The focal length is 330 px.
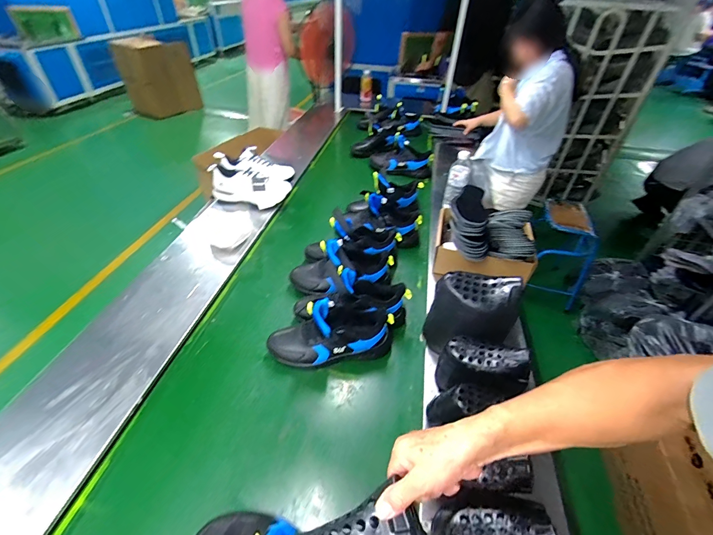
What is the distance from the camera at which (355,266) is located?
0.89 metres

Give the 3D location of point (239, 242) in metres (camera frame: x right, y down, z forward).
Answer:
(-0.362, -0.076, 1.028)

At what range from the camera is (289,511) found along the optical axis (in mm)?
575

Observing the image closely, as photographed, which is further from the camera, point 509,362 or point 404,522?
point 509,362

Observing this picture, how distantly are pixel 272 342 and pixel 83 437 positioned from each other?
0.38 meters

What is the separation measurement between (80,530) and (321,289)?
0.63 metres

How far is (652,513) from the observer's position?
3.340 feet

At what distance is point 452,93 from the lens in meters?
2.38

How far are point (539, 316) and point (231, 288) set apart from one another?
5.487ft

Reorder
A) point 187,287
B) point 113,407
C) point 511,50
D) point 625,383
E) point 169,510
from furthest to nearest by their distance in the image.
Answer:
point 511,50
point 187,287
point 113,407
point 169,510
point 625,383

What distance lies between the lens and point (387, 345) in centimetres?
81.0

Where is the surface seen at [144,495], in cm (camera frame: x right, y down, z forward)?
(-36.7, 39.4, 57.5)

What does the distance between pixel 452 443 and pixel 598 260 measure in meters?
1.81

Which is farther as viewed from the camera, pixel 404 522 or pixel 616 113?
pixel 616 113

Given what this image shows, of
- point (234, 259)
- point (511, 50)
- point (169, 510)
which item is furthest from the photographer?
point (511, 50)

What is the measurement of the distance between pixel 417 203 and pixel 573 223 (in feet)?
3.19

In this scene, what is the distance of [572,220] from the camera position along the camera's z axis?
5.529 feet

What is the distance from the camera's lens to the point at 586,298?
174.6 cm

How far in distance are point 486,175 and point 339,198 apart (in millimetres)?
816

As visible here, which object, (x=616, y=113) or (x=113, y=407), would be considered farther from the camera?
(x=616, y=113)

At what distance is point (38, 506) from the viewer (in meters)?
0.56

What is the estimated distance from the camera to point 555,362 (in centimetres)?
183.6

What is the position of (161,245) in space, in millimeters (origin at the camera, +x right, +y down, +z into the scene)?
(-1240, -138, 2106)
